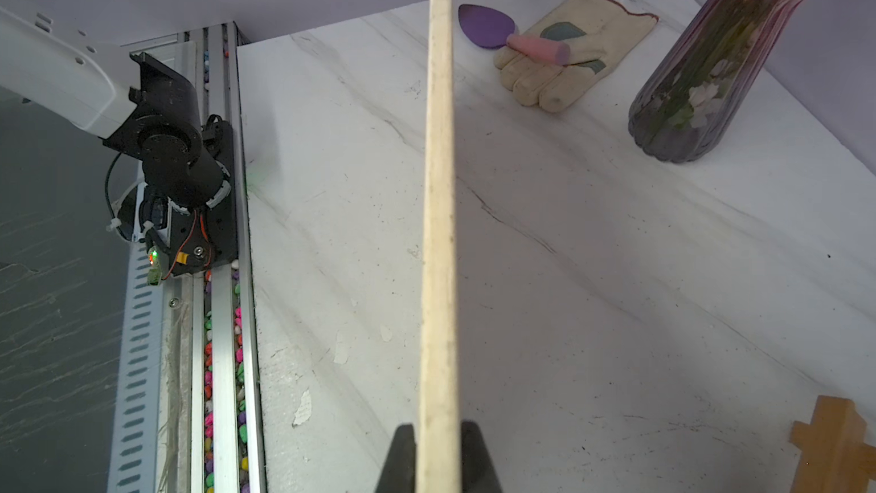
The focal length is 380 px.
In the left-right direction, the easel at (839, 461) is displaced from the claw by 11.3 inches to the right.
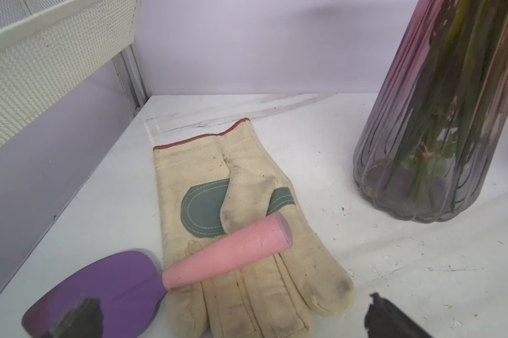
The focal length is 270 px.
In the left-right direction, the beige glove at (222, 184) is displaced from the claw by 0.7 inches to the left.
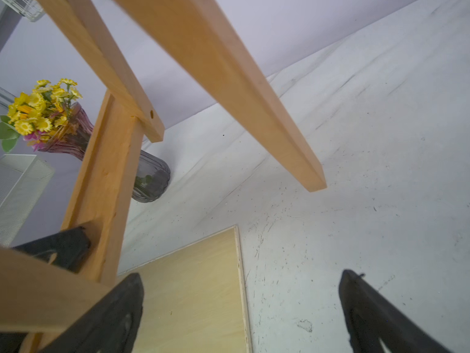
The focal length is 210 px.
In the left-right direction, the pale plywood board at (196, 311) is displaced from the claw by 2.4 inches to the left.
